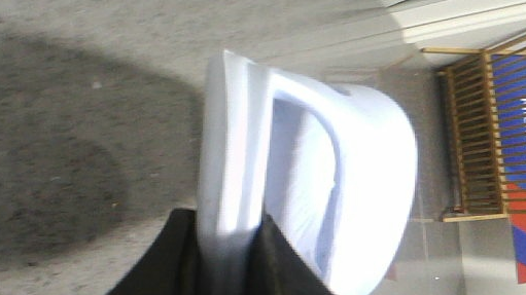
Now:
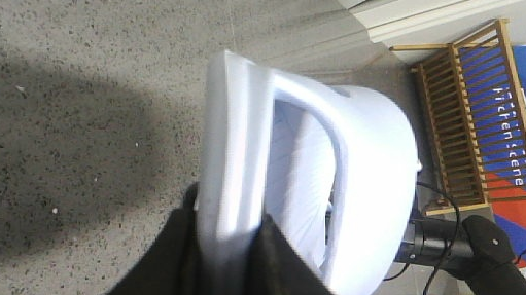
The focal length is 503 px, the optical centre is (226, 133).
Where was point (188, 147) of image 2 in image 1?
hidden
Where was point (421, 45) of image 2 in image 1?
[453, 49]
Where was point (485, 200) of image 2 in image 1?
[503, 211]
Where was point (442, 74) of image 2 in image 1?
[470, 80]
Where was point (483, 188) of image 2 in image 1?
[502, 198]
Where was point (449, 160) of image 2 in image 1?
[469, 168]
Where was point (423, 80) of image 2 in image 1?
[450, 84]
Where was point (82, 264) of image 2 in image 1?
hidden
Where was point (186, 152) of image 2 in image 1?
hidden
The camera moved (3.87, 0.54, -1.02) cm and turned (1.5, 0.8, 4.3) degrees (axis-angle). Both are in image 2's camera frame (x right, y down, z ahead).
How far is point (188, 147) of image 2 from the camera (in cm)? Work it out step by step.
Same point in image 1: hidden, so can't triangulate
Estimated depth ≈ 43.0 cm
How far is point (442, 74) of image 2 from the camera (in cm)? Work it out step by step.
Same point in image 1: (470, 80)
Lens distortion: small
Corrected for the turn = (470, 80) rotated by (-1.5, -0.8, -4.3) degrees = (457, 76)
Parallax in x = 457 - 442 = 15 px
Pixels from centre = 457 - 226 = 231 px
Depth = (focal length * move right - pixels from centre * move ahead) / parallax = (503 * 3.87 - 231 * (-1.02)) / 15 = (1946.61 - (-235.62)) / 15 = 2182.23 / 15 = 145.5 cm
